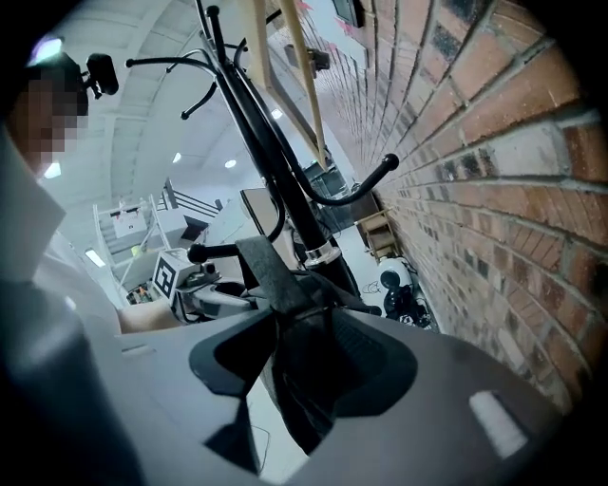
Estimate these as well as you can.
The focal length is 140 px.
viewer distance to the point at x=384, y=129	0.479 meters
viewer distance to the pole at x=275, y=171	0.167 meters
